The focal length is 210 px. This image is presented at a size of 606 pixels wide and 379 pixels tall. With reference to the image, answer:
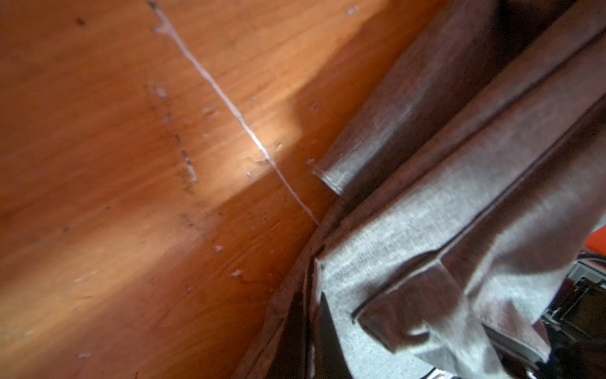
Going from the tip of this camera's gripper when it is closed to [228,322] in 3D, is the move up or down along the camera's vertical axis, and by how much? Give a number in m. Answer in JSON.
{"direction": "down", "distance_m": 0.020}

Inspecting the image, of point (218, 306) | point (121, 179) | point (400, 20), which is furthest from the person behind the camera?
point (218, 306)

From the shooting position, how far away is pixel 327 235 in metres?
0.109

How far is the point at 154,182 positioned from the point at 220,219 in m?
0.027

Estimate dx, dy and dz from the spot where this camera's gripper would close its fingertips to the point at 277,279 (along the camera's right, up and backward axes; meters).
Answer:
(-0.015, 0.000, -0.026)

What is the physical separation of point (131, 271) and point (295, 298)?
0.063 meters

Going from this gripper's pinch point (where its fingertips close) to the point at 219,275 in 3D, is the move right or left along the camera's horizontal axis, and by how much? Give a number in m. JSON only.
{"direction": "left", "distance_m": 0.040}

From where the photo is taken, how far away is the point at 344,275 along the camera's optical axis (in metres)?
0.109

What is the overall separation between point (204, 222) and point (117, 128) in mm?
41

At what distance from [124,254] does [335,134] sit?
0.093 metres

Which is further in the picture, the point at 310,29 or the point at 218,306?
the point at 218,306

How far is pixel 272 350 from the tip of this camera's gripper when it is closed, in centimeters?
4.5

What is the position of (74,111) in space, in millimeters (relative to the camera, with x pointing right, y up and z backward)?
(-62, 18, -56)

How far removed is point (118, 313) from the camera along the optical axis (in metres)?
0.085

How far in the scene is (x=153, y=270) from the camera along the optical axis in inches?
3.33

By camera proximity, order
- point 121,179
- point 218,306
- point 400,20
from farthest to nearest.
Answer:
point 218,306 → point 400,20 → point 121,179

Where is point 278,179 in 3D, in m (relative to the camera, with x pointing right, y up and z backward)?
(-0.012, 0.002, -0.093)

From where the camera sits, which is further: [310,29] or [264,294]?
[264,294]

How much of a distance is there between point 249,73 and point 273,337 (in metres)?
0.124

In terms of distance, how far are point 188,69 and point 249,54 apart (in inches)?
0.75

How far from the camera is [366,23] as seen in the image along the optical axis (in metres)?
0.082

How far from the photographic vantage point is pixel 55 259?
68mm

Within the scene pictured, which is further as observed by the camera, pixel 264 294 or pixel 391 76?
pixel 264 294

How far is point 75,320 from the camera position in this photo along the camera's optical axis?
0.079 m

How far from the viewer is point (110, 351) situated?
9.1 centimetres

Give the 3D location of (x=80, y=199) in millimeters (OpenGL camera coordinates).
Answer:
(-69, -5, -65)

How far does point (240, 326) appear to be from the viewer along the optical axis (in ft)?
0.399
